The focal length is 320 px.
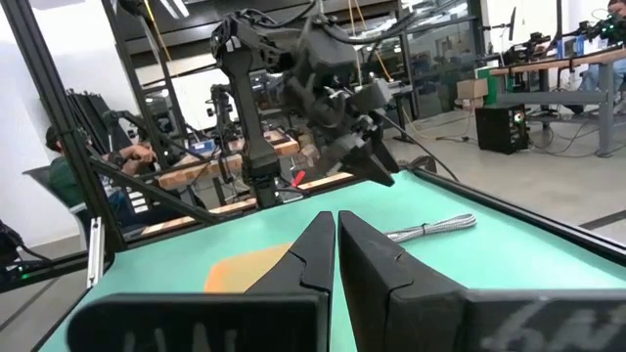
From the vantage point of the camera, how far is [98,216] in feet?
2.188

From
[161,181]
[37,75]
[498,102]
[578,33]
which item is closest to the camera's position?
[37,75]

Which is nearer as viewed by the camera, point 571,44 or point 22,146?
point 571,44

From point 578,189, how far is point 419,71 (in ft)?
10.524

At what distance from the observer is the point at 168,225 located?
0.784 metres

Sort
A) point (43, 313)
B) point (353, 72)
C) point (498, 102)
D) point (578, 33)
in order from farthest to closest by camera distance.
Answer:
point (498, 102) > point (578, 33) > point (43, 313) > point (353, 72)

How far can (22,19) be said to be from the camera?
0.578 metres

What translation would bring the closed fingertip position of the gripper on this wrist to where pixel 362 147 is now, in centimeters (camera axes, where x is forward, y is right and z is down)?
(29.9, 5.5, -5.1)

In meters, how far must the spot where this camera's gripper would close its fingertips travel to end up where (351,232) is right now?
0.022

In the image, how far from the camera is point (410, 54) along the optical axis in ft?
15.374

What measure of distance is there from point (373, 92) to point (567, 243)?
303 millimetres

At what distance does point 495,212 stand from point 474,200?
0.052m

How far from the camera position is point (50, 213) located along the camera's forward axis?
3548mm

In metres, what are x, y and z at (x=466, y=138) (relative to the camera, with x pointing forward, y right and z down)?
(3.667, 1.804, -0.399)

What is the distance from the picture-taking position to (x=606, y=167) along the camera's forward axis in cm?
221.7

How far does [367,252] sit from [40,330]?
2.794 m

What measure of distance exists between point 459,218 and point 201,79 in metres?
4.084

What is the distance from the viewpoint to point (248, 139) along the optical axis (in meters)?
0.704

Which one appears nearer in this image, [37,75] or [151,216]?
[37,75]

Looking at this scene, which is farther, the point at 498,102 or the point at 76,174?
the point at 498,102

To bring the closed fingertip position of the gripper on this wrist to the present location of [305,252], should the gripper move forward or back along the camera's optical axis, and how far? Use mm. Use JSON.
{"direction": "back", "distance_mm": 36}

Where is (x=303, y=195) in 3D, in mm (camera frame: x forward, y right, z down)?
(767, -18, 54)

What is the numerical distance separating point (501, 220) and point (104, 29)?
4149 mm

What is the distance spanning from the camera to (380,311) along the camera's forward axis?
0.065 m

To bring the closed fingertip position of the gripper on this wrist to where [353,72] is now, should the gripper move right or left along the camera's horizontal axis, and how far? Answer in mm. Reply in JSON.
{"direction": "right", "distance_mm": 44}

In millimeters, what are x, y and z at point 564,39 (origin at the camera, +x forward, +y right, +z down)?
(2623, 2132, -1116)

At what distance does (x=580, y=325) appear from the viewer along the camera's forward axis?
35mm
